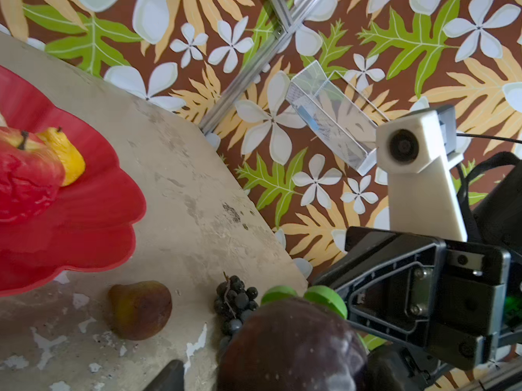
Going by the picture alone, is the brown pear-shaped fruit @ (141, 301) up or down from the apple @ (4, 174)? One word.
down
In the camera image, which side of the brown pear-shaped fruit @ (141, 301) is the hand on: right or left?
right
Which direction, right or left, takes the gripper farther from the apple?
right
